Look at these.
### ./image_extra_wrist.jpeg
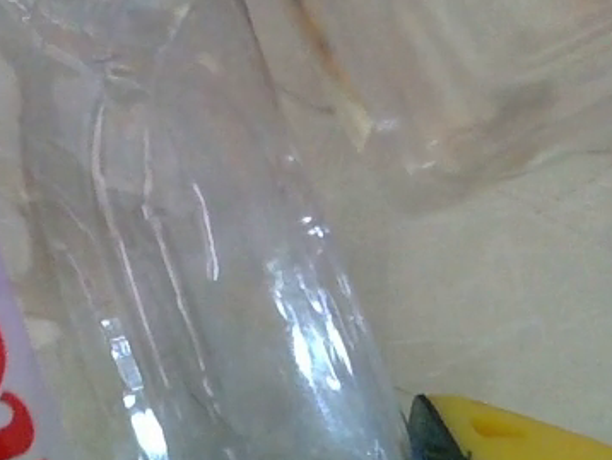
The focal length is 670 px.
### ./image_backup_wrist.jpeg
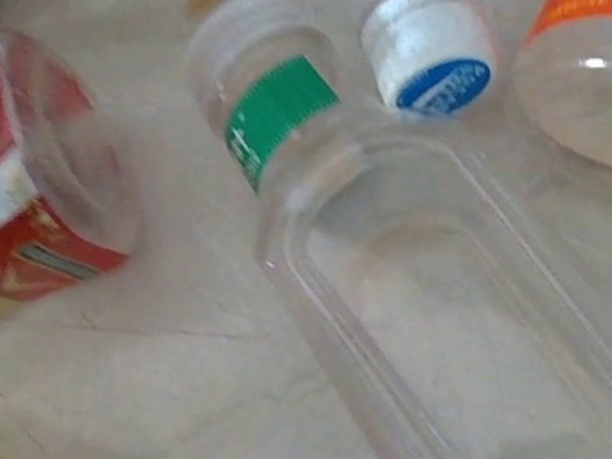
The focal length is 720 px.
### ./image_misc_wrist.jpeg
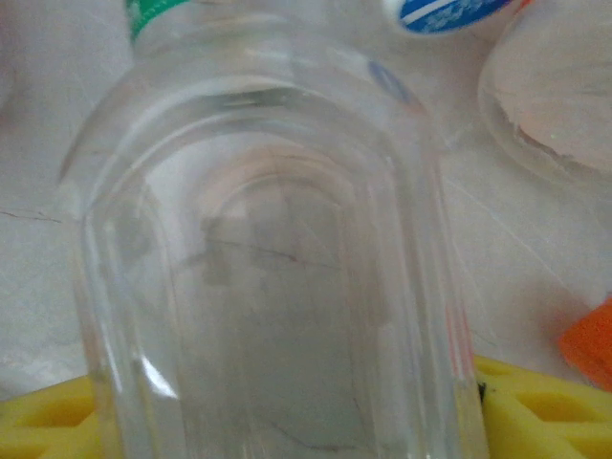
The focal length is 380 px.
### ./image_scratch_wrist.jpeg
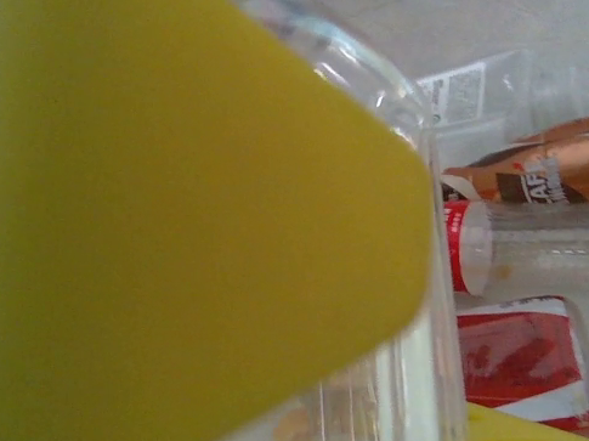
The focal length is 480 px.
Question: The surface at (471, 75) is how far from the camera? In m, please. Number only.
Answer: 0.382

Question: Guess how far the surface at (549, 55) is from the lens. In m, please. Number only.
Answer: 0.423

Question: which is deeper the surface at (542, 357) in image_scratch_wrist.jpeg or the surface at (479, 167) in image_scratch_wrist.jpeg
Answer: surface at (479, 167) in image_scratch_wrist.jpeg

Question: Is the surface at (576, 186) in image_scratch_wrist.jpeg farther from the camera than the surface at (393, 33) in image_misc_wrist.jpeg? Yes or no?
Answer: yes

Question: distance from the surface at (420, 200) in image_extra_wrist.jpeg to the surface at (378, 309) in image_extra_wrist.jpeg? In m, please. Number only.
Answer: 0.021

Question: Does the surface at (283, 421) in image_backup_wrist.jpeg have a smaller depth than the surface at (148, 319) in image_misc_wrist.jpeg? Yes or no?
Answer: no

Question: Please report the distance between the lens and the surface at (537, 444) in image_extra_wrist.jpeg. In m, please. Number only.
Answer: 0.080

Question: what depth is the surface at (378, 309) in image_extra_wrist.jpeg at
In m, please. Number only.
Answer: 0.123

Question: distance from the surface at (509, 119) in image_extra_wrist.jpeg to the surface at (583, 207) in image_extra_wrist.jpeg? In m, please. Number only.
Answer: 0.020

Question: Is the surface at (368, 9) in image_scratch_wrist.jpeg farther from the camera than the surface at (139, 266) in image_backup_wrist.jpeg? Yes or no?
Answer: yes

